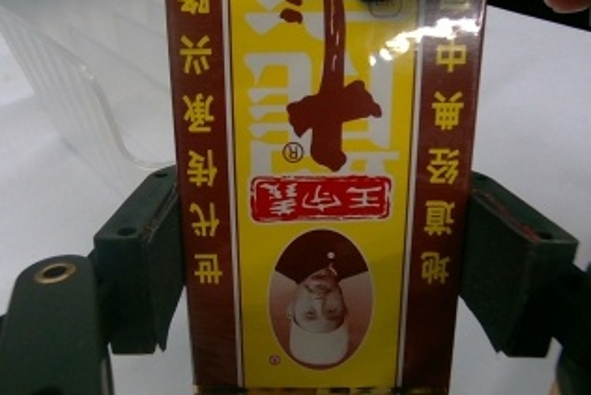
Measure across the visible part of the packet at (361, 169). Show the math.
Physical size ≈ 5.8 cm
Edge pixels: (178, 169), (468, 169)
Size in the image = 468 - 178 = 290 px
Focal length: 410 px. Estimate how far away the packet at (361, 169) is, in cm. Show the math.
Distance from the camera = focal length · physical size / size in the image = 410 · 5.8 / 290 = 8.2 cm
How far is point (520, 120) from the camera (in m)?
0.292
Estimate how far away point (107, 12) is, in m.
0.250
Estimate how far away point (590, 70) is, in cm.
35.2
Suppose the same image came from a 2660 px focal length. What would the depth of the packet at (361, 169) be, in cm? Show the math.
Distance from the camera = focal length · physical size / size in the image = 2660 · 5.8 / 290 = 53.2 cm
